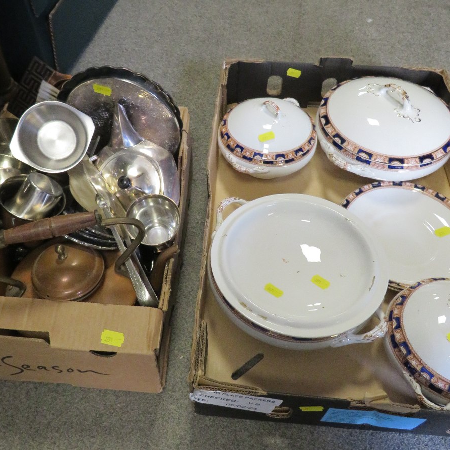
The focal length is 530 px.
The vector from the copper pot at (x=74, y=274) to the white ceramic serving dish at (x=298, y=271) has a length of thirty centimetres.
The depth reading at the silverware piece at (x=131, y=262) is seventy-three centimetres.
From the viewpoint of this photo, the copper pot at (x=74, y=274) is seventy-three centimetres away.
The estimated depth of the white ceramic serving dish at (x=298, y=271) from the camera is seventy-two centimetres.
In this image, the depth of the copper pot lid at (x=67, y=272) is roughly seventy-three centimetres.
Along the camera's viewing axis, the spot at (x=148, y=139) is ninety centimetres out.
